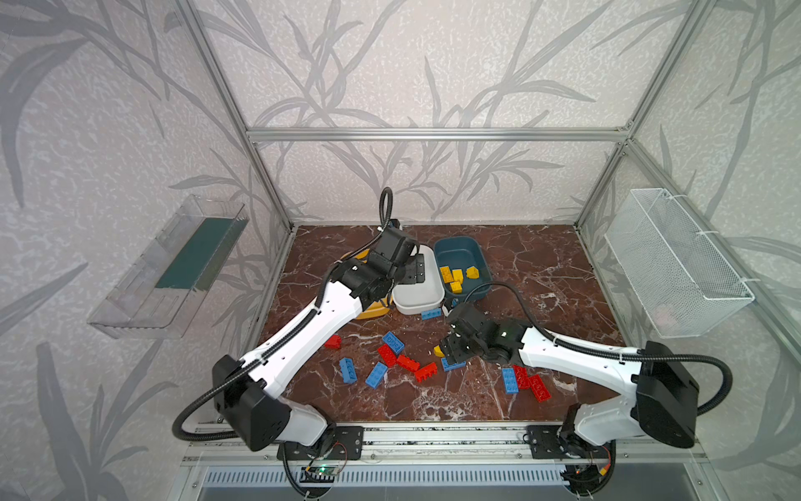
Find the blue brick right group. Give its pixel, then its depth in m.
(510, 378), 0.839 m
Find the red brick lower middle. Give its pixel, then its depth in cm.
(425, 373), 83.9 cm
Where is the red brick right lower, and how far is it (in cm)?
(540, 391), 81.3 cm
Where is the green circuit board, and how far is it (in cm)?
(325, 473), 71.1 cm
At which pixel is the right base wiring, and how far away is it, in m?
(590, 477), 0.717 m
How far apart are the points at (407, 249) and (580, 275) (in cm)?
77.7
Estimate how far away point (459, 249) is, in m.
1.137
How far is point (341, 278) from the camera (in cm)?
51.7
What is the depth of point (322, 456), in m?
0.673
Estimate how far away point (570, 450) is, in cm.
66.3
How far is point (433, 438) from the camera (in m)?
0.772
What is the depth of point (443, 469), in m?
0.718
